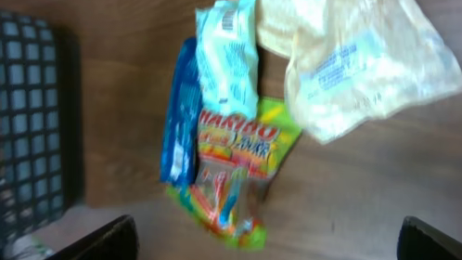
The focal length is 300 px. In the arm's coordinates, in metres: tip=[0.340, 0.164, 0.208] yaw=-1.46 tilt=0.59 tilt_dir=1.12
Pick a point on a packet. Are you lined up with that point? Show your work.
Packet: pixel (226, 48)
Where the gripper would land: (380, 134)
Gap right in the image ≈ -0.146 m
Gap up in the image ≈ 0.082 m
Image right, in the arm's axes = (cos(yaw), sin(yaw)) = (cos(-1.46), sin(-1.46)) = (0.111, -0.994)
Image up, in the arm's axes = (-sin(yaw), cos(yaw)) = (0.994, 0.111)
Move = gap right · image right + gap up · image up = -0.146 · (0.111, -0.994) + 0.082 · (0.994, 0.111) = (0.065, 0.154) m
Target = tip + move = (0.340, 0.164) + (0.065, 0.154) = (0.405, 0.318) m
Length of the move = √(0.065² + 0.154²) = 0.167 m
Lined up (within 0.02 m)? 0.167 ≥ 0.02, so no
